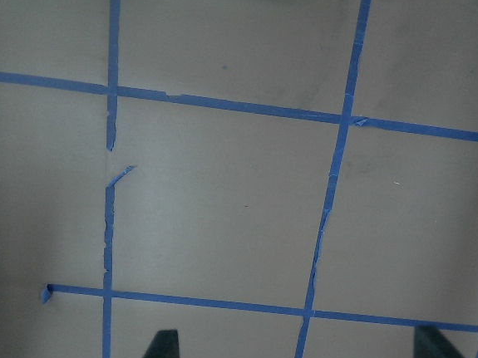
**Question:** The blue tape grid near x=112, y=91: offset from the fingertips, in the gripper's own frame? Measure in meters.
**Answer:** 0.169 to the left, then 0.140 up, then 0.246 forward

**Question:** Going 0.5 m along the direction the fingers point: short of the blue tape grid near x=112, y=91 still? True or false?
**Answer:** False

